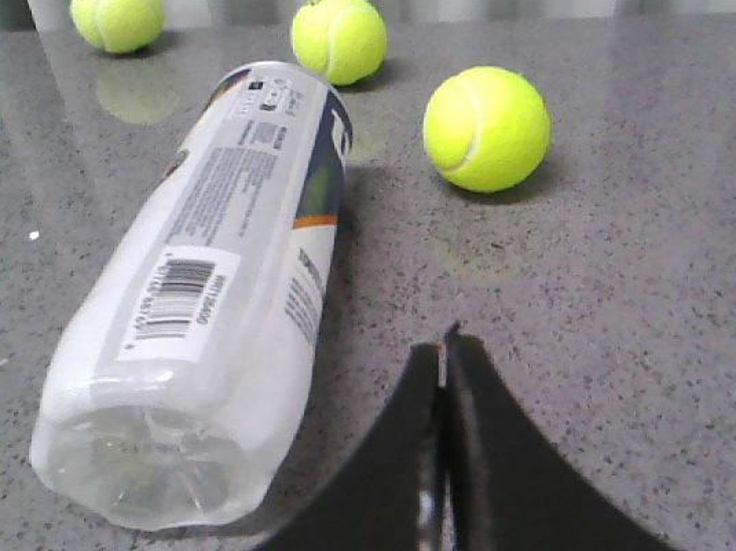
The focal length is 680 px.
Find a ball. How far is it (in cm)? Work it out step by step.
Position in the image: (336, 32)
Opposite edges: (290, 38), (385, 38)
Apparent span = 385 − 290 = 95 px
True span ≈ 6.7 cm
Depth = focal length × true span ÷ apparent span = 680 × 6.7 ÷ 95 = 48.0 cm
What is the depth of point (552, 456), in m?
0.078
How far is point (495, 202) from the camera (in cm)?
36.2
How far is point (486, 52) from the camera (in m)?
0.562
